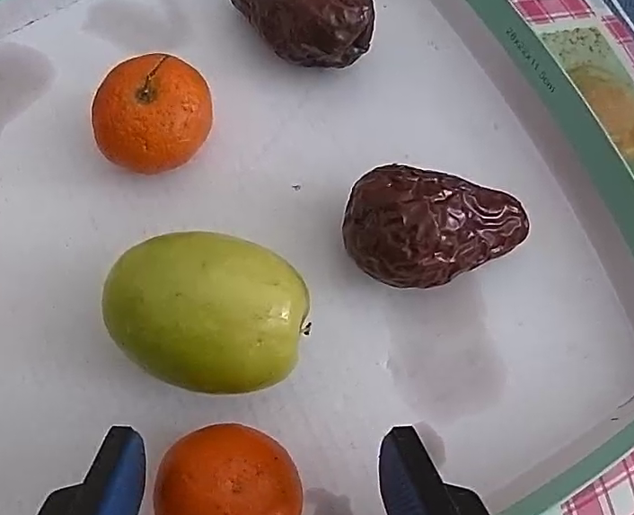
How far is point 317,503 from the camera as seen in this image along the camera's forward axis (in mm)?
139

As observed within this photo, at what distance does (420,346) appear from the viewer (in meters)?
0.154

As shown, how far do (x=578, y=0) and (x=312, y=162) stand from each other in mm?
157

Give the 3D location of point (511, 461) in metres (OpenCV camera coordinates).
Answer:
(0.058, 0.058, 0.147)

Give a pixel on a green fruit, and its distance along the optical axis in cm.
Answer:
(207,311), 11.6 cm

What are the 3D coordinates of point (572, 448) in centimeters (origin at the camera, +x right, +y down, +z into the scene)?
(7.9, 5.5, 14.7)

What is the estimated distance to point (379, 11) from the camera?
19.0 cm

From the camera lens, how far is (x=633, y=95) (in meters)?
0.197

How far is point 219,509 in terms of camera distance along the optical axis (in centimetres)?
11.1

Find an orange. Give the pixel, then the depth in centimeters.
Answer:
(230, 495), 11.2 centimeters

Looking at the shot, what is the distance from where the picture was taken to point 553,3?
20.9cm

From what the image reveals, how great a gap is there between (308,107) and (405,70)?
1.50 inches

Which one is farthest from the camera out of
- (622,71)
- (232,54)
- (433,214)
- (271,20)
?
(622,71)

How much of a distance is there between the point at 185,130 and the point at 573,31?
6.64 inches

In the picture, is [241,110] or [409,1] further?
[409,1]

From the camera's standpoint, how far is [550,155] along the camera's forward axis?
0.173 metres

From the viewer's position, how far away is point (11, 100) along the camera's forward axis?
0.554 feet

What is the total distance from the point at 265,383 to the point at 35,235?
0.290ft

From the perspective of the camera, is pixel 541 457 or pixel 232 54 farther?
pixel 232 54
